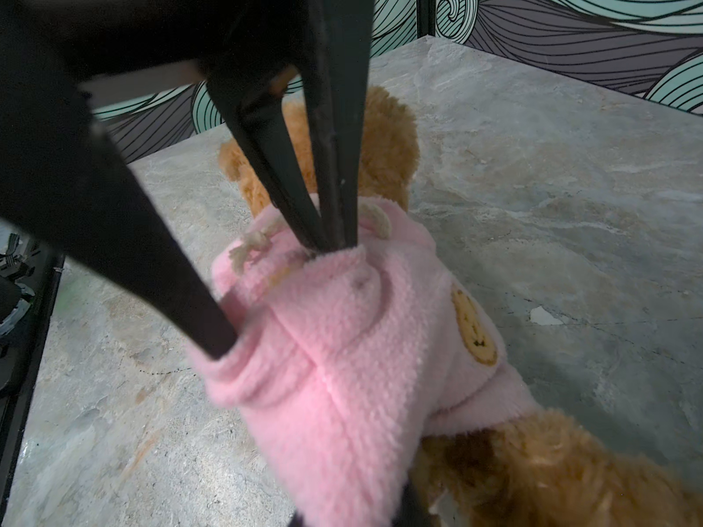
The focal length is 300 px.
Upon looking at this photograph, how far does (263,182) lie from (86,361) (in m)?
0.30

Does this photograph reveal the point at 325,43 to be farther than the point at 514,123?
No

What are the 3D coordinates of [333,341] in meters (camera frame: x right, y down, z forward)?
(-0.004, 0.017, 0.067)

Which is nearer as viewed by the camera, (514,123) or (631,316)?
(631,316)

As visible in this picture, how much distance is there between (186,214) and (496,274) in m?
0.37

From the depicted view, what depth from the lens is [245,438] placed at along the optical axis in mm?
212

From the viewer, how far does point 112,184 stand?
4.4 cm

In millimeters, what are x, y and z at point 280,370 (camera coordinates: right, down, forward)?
(-16, 22, 67)

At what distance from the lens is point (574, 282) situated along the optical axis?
0.23 m

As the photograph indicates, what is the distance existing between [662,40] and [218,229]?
577 mm

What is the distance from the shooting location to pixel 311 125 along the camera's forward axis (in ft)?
0.23

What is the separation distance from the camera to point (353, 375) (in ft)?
0.22

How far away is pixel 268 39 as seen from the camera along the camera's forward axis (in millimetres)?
69

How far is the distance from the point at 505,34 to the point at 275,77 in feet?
2.04

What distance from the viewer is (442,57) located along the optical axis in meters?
0.54

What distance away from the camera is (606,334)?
0.669ft

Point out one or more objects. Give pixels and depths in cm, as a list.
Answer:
- leg [563,466]: 8.5 cm

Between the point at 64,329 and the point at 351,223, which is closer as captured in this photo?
the point at 351,223
